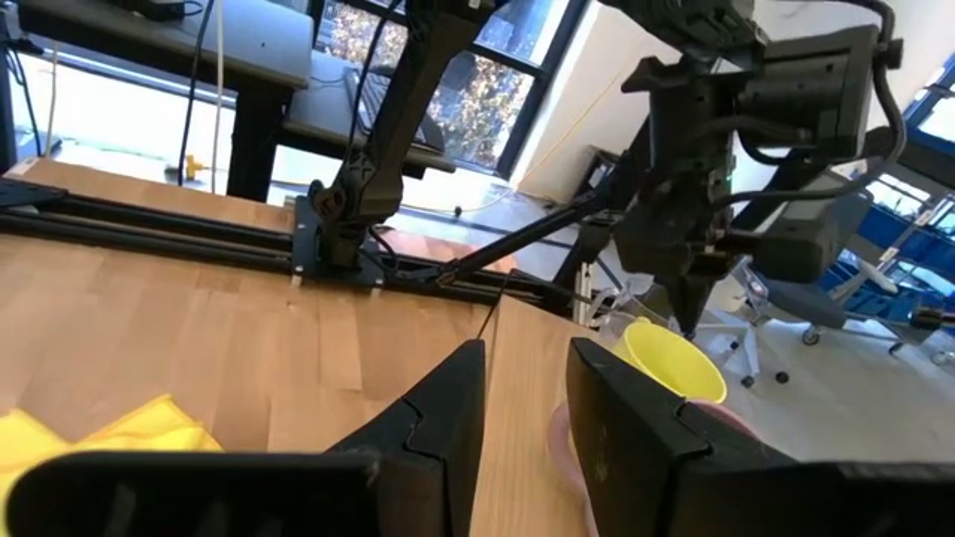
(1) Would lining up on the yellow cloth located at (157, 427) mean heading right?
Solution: no
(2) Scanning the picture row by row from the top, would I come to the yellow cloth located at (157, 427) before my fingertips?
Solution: no
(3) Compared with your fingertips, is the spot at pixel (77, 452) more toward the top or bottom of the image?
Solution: bottom
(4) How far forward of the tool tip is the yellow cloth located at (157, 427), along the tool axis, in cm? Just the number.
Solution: 23.7
